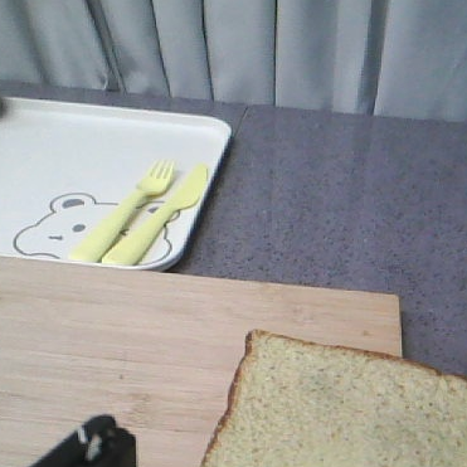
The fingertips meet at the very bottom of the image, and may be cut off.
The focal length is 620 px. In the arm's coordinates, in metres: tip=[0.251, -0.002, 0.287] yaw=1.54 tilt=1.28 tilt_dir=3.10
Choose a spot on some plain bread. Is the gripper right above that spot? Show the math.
Plain bread: pixel (353, 452)
Spot straight below the gripper: below the image
Error right in the image ≈ 0.025 m
Error up in the image ≈ 0.113 m
Image right, in the arm's axes = (cos(yaw), sin(yaw)) = (cos(1.54), sin(1.54)) = (0.031, 1.000)
Image up, in the arm's axes = (-sin(yaw), cos(yaw)) = (-1.000, 0.031)
Move = error right * image right + error up * image up = 0.025 * (0.031, 1.000) + 0.113 * (-1.000, 0.031) = (-0.112, 0.029) m
Target = tip + move = (0.251, -0.002) + (-0.112, 0.029) = (0.139, 0.027) m
Length of the move = sqrt((-0.112)^2 + 0.029^2) = 0.116 m
Lined up (within 0.02 m)? 0.116 >= 0.02, so no
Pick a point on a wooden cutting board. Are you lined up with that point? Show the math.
Wooden cutting board: pixel (90, 375)
Spot straight below the gripper: below the image
Error right in the image ≈ -0.116 m
Error up in the image ≈ 0.170 m
Image right, in the arm's axes = (cos(yaw), sin(yaw)) = (cos(1.54), sin(1.54)) = (0.031, 1.000)
Image up, in the arm's axes = (-sin(yaw), cos(yaw)) = (-1.000, 0.031)
Move = error right * image right + error up * image up = -0.116 * (0.031, 1.000) + 0.170 * (-1.000, 0.031) = (-0.174, -0.111) m
Target = tip + move = (0.251, -0.002) + (-0.174, -0.111) = (0.077, -0.113) m
Length of the move = sqrt((-0.174)^2 + (-0.111)^2) = 0.206 m
Lined up (within 0.02 m)? 0.206 >= 0.02, so no
